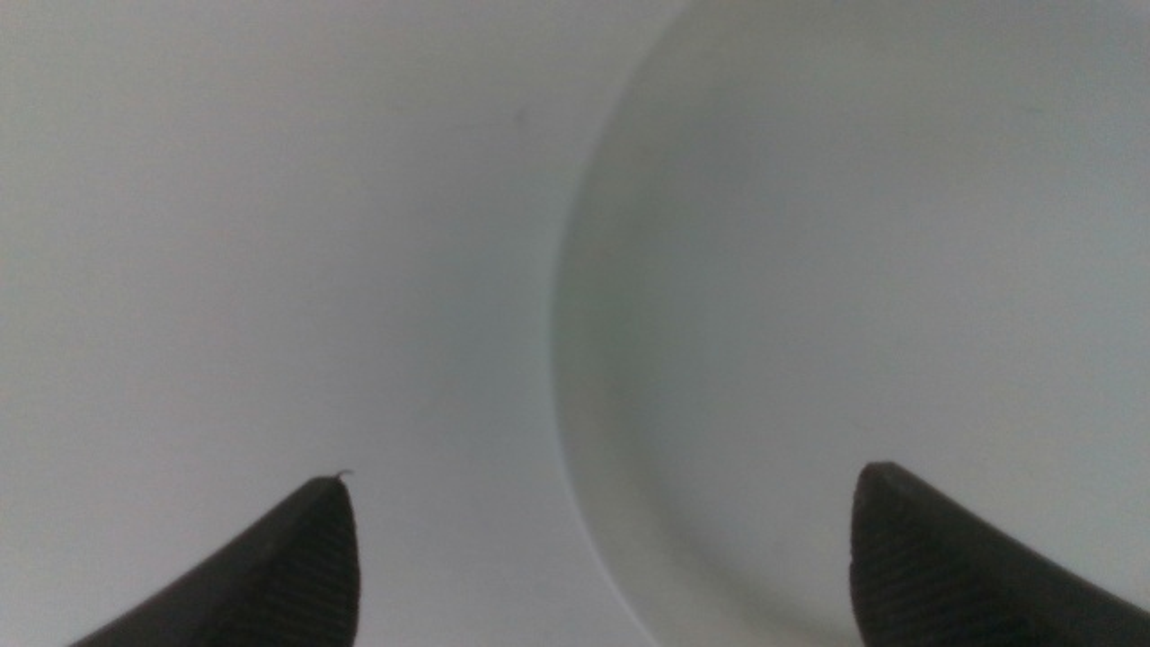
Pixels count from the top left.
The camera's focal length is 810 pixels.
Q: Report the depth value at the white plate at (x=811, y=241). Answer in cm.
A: 18.5
